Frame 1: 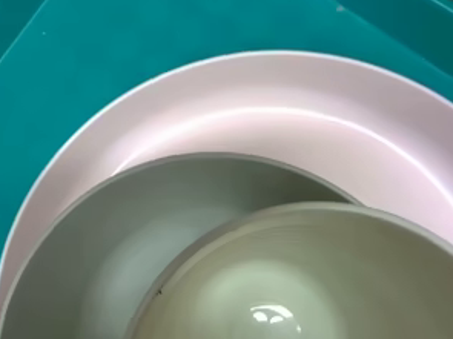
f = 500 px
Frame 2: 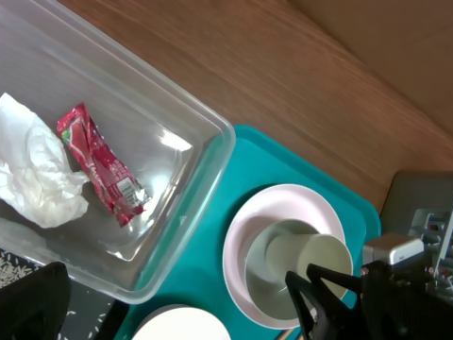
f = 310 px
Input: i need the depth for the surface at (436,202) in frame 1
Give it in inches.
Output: Maybe 7.0 inches.
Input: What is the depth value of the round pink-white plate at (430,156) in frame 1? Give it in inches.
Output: I'd say 6.9 inches.
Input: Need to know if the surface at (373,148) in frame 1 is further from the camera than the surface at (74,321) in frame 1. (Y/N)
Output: Y
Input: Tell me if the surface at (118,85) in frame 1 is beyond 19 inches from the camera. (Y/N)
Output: N
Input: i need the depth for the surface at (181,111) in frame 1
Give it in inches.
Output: It's about 7.0 inches away.
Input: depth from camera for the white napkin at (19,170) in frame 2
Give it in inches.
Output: That's 11.1 inches.
